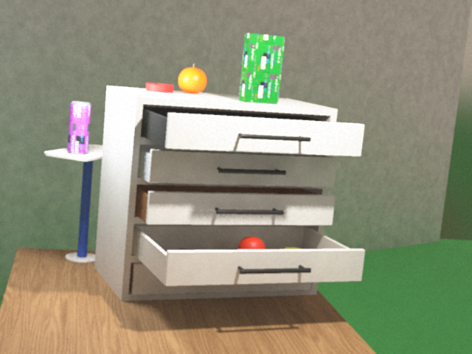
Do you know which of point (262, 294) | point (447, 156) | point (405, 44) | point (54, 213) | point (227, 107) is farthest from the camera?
point (447, 156)

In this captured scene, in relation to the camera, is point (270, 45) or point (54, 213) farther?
point (54, 213)

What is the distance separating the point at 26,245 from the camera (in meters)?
4.649

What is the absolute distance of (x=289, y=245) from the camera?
2.166m

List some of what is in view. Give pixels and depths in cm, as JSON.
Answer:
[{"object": "can", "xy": [79, 127], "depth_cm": 214.3}]

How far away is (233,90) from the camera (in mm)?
5411

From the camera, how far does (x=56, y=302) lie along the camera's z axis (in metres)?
1.914

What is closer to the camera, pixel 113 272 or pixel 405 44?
pixel 113 272

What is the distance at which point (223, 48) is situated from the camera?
5294 mm

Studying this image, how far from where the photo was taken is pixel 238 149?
1.822m

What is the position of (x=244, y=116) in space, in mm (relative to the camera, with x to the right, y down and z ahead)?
(22, -155, 2124)

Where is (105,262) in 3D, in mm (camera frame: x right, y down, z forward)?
(-330, 218, 2116)

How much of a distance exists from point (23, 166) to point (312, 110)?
2823 mm

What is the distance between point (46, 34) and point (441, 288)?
310.7 centimetres

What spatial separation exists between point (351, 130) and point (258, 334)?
508mm

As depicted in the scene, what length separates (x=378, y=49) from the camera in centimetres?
625.2

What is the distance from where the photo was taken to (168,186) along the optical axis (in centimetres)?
218.3

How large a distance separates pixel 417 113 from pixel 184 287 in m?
4.995
